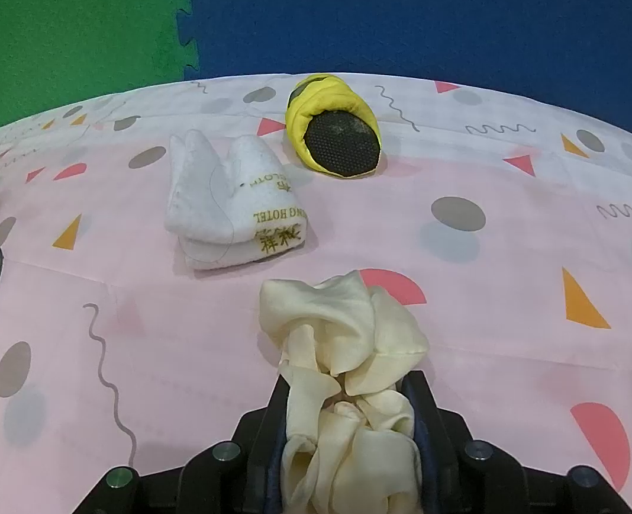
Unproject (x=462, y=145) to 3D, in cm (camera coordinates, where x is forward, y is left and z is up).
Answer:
(24.0, -10.3, 8.2)

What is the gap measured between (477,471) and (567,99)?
0.384 meters

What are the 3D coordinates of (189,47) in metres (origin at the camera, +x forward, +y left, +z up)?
(0.364, 0.154, 0.249)

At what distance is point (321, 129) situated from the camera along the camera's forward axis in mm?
214

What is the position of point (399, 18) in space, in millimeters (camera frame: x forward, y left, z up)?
(294, -74, 235)

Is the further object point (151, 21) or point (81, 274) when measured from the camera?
point (151, 21)

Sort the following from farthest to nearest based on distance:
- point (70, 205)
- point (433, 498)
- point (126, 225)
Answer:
point (70, 205), point (126, 225), point (433, 498)

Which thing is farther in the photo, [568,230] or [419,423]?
[568,230]

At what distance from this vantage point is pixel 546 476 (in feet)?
0.198

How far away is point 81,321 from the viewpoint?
14.9 centimetres

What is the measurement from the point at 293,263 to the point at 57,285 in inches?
5.38

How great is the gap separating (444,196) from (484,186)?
31mm

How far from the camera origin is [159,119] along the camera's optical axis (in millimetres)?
306

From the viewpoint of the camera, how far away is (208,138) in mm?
265

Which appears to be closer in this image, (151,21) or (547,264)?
(547,264)

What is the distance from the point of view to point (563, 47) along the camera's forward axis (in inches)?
10.08

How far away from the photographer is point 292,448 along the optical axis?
8.0 cm

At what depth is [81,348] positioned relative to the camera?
0.139 metres

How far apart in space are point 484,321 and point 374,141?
126 millimetres

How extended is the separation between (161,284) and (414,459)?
134 mm

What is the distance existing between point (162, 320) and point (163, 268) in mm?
32

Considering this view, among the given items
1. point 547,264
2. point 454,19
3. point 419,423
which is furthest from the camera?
point 454,19

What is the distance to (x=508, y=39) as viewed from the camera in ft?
0.901
